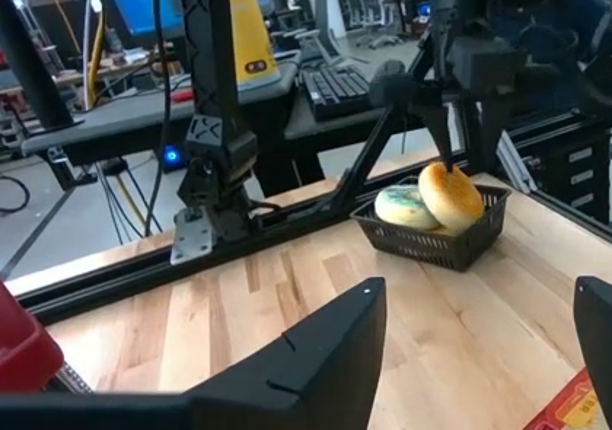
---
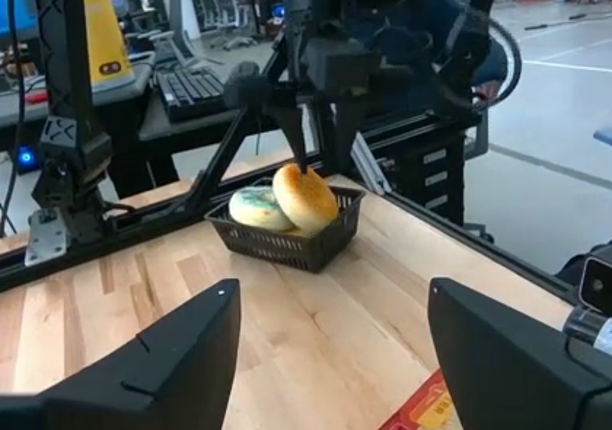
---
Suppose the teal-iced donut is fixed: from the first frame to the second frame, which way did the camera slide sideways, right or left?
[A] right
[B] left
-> [A]
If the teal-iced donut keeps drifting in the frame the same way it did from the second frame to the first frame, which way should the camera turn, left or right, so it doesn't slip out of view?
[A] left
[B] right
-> [B]
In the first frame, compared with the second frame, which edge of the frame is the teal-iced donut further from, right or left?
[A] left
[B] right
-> [A]
